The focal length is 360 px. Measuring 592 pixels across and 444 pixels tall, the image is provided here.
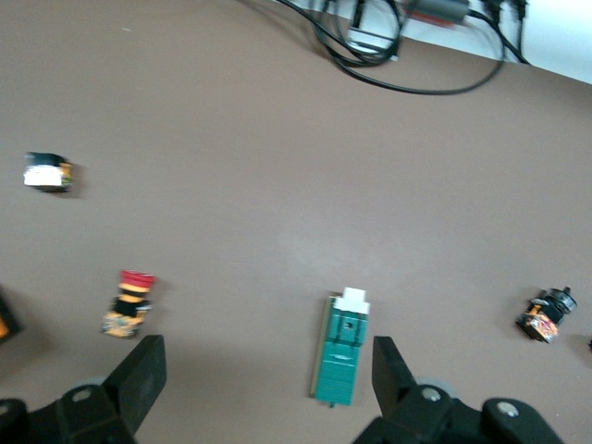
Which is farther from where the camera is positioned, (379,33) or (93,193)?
(379,33)

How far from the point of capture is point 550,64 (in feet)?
1.790

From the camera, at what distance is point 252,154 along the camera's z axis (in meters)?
0.480

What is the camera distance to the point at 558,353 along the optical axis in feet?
1.542

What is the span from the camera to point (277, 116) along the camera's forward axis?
1.615 ft

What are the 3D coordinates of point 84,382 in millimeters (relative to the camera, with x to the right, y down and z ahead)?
(-251, 183, 416)

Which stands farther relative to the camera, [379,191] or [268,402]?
[379,191]

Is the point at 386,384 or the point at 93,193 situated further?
the point at 93,193

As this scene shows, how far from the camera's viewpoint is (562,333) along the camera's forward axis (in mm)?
476

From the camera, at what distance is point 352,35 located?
1.690ft

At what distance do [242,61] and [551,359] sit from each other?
580 millimetres

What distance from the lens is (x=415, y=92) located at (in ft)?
1.691

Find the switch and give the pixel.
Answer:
(342, 349)

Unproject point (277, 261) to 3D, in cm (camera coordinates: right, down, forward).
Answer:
(-2.8, 4.5, 45.9)

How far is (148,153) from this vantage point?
1.535ft

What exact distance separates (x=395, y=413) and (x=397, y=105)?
48.6cm

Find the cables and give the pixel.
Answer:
(381, 58)

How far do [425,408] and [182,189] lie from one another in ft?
1.382

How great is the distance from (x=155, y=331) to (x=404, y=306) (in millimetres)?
313
